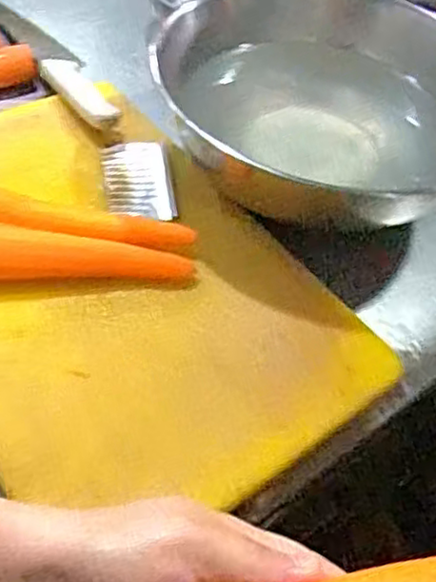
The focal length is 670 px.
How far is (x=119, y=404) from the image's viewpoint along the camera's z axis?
499 millimetres

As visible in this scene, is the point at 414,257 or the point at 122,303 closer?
the point at 122,303

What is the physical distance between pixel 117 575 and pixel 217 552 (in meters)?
0.039

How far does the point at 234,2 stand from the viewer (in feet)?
2.278

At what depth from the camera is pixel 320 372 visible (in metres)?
0.534

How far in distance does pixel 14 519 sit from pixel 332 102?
56.4 centimetres

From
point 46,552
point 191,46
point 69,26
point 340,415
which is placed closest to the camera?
point 46,552

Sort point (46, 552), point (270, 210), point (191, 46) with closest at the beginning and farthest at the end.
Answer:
point (46, 552) → point (270, 210) → point (191, 46)

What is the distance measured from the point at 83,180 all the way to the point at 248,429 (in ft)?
0.896

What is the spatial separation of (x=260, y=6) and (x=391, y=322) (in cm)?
36.8

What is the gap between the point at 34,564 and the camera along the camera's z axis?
0.267 metres

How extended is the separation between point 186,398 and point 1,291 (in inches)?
6.90

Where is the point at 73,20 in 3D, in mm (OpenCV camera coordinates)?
(-196, -368, 873)

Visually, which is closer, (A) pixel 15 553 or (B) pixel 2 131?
(A) pixel 15 553

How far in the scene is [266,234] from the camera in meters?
0.614

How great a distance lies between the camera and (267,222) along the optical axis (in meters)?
0.614

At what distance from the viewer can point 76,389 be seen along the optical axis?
0.499 m

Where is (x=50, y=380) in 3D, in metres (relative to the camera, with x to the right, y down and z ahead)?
(-0.124, 0.066, 0.499)

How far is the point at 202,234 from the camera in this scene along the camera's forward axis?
0.605 metres

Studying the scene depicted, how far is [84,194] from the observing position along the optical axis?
0.595 m

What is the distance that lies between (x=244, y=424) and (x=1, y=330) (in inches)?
7.90

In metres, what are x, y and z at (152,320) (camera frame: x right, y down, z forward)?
(-0.054, 0.023, 0.547)
